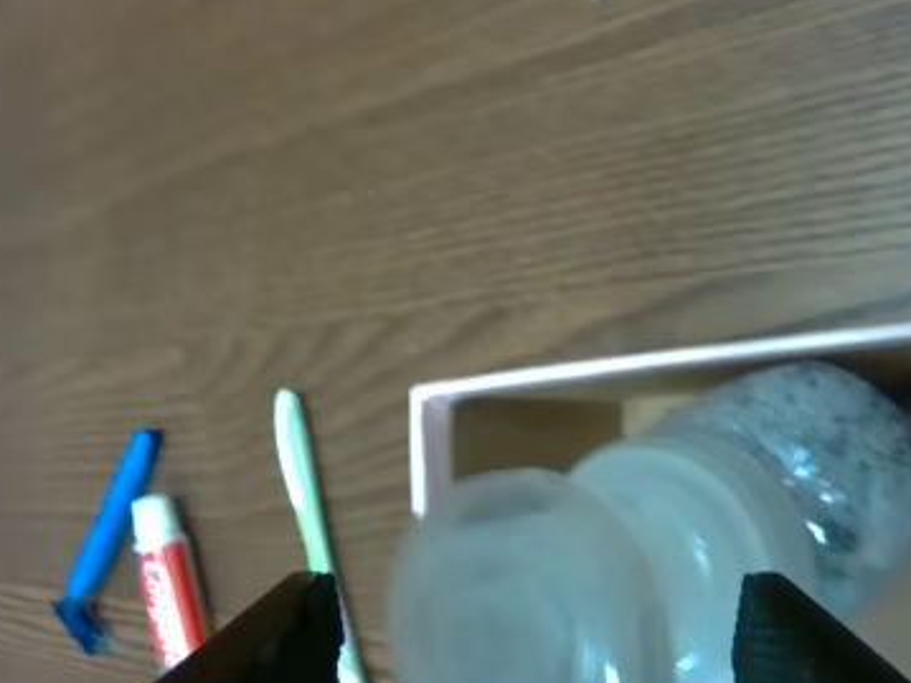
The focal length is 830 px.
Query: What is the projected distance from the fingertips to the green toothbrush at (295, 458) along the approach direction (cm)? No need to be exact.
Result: 21
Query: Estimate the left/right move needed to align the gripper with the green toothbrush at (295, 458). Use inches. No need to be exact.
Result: left: 4
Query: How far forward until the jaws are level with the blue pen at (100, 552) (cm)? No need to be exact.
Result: 25
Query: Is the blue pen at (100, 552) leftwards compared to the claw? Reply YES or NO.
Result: YES
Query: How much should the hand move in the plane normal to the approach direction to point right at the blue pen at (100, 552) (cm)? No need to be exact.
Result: left: 21 and down: 20
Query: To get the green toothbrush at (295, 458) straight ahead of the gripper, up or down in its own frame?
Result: down
